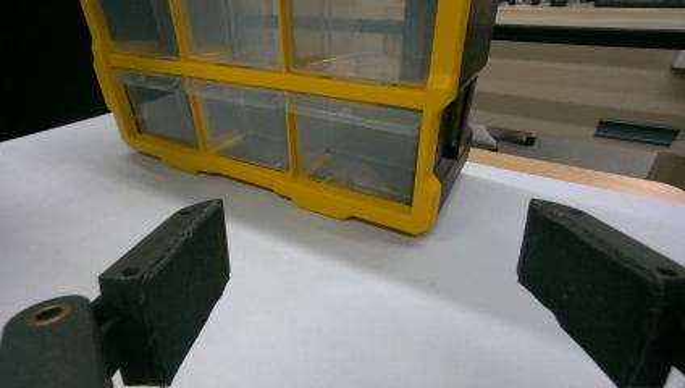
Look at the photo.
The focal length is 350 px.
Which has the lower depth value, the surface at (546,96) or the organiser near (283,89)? The organiser near (283,89).
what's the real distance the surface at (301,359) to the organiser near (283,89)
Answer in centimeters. 20.3cm.
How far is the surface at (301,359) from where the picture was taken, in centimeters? 19.5cm.
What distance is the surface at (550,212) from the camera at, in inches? 3.5in.
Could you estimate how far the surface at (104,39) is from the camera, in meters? 0.376m.
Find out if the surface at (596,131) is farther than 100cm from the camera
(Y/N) Y.
